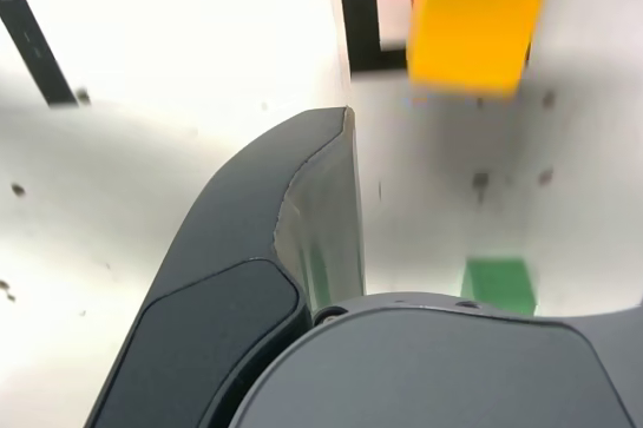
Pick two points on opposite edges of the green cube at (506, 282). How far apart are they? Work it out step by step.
Actual size ≈ 4.7 cm
Edges: (464, 275), (533, 288)
Apparent size = √((533 - 464)² + (288 - 275)²) = 70 px
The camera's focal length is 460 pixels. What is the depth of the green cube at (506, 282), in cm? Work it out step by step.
Depth = focal length × actual size / apparent size = 460 × 4.7 / 70 = 30.9 cm
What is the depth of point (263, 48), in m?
0.254
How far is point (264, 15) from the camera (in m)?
0.243
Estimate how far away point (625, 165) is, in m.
0.281
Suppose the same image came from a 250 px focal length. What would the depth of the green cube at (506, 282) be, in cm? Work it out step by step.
Depth = focal length × actual size / apparent size = 250 × 4.7 / 70 = 16.8 cm
